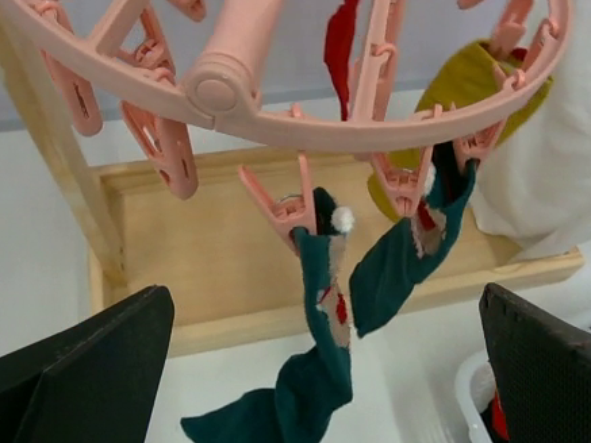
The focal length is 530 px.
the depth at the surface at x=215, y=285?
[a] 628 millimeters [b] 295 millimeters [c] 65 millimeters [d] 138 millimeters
[a]
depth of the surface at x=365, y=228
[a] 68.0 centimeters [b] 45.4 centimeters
[a]
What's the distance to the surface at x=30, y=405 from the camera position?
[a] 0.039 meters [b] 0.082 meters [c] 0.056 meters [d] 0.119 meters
[b]
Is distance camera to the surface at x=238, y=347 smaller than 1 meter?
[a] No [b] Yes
[b]
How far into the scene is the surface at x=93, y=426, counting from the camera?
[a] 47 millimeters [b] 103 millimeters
[b]
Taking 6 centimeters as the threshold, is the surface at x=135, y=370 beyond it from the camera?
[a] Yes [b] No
[a]
